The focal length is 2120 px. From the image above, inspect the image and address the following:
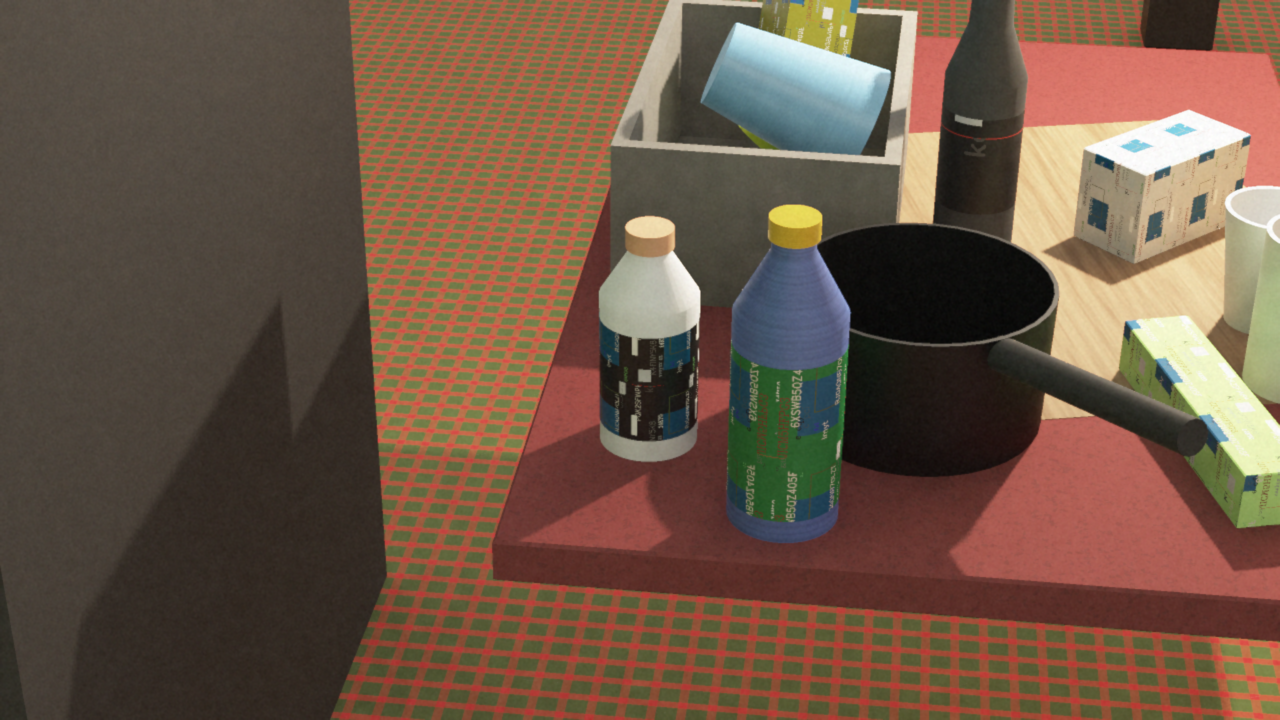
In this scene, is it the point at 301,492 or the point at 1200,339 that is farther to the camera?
the point at 301,492

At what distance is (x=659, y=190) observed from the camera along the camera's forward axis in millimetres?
1482

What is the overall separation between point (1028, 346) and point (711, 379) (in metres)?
0.24

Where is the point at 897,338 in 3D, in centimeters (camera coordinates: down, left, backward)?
(-1.5, -17.7, -146.2)

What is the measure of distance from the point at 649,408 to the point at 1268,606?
0.39m

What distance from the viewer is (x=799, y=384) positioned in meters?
1.21

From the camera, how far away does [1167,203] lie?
1.58m

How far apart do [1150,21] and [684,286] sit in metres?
2.69

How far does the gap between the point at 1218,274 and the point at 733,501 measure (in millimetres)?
497

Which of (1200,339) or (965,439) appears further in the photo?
(1200,339)

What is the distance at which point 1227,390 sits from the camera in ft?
4.42

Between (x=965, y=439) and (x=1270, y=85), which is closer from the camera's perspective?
(x=965, y=439)

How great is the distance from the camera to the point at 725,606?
7.690 feet

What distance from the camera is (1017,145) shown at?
1.55m

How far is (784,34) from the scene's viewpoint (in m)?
1.61

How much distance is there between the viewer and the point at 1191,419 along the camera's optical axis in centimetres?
114.6

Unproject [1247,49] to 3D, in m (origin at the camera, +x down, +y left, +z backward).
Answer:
(-0.557, -1.089, -3.807)

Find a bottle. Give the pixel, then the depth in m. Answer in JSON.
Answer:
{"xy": [649, 348], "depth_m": 1.300}
